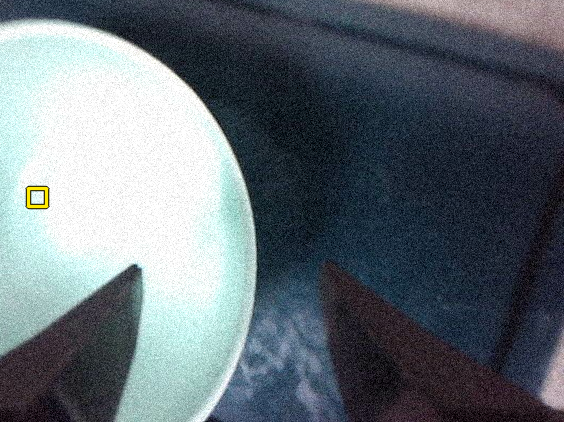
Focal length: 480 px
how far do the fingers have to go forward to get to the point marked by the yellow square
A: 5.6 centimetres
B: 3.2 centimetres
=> A
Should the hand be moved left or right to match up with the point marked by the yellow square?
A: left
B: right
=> A
